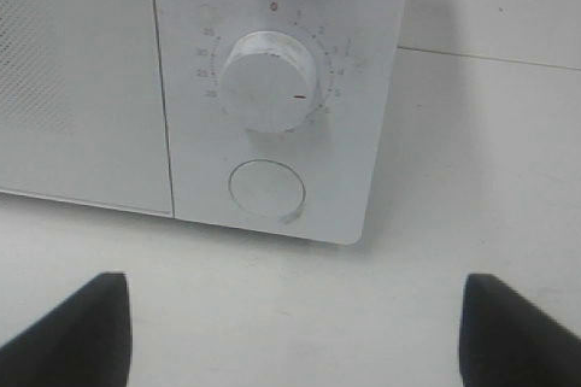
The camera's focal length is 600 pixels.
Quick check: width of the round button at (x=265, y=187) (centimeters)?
3.6 cm
